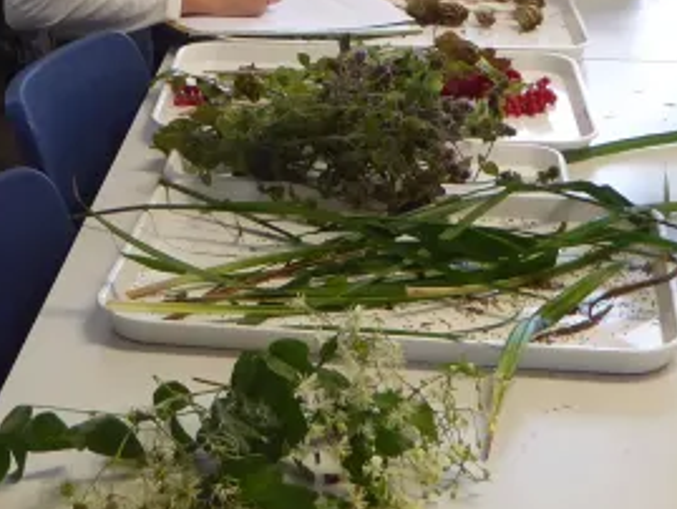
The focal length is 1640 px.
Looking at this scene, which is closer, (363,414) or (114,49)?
(363,414)

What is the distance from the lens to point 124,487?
124cm

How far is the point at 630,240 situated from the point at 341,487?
1.74 ft

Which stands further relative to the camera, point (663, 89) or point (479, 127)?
point (663, 89)

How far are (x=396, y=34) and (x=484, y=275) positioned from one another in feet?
2.89

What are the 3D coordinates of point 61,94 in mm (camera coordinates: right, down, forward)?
(-357, -206, 2100)

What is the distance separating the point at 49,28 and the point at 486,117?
0.78 m

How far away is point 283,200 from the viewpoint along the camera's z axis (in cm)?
176

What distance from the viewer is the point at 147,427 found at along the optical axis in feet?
4.23

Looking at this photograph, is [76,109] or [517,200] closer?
[517,200]

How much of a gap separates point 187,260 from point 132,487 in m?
0.46

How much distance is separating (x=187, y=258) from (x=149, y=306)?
0.17 meters

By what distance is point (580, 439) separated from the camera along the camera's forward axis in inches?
54.1

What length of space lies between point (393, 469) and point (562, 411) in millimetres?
231

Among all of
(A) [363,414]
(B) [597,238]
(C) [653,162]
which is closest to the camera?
(A) [363,414]

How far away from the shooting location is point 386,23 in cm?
239

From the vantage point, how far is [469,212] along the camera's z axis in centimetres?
167

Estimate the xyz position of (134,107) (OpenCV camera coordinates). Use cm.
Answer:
(-29, -21, 234)

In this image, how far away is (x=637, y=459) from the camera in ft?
4.42

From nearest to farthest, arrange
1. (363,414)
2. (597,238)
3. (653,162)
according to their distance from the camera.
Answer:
1. (363,414)
2. (597,238)
3. (653,162)

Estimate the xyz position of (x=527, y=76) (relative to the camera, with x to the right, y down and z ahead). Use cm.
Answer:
(26, -25, 231)

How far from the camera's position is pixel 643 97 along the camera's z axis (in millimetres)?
2301

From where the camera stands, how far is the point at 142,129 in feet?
6.78
